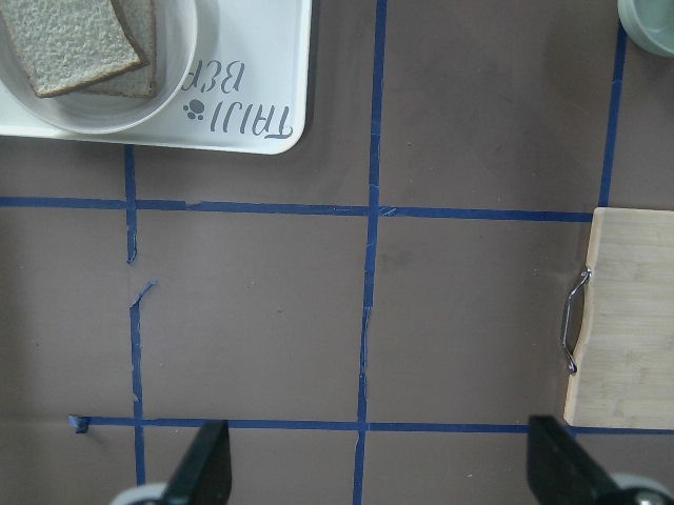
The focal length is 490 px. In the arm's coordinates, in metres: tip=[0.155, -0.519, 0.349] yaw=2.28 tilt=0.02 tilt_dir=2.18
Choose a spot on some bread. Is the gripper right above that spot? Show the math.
Bread: at (71, 44)
Going straight down, the gripper lands at: (344, 270)
Offset right in the image: about -0.238 m
Offset up in the image: about 0.214 m
Image right, in the arm's axes = (cos(yaw), sin(yaw)) = (cos(2.28), sin(2.28)) = (-0.651, 0.759)
Image up, in the arm's axes = (-sin(yaw), cos(yaw)) = (-0.759, -0.651)
Move = offset right * image right + offset up * image up = -0.238 * (-0.651, 0.759) + 0.214 * (-0.759, -0.651) = (-0.007, -0.320) m
Target = tip + move = (0.155, -0.519) + (-0.007, -0.320) = (0.148, -0.839) m
Length of the move = sqrt((-0.007)^2 + (-0.320)^2) = 0.320 m
Lined up (within 0.02 m)? 0.320 >= 0.02, so no
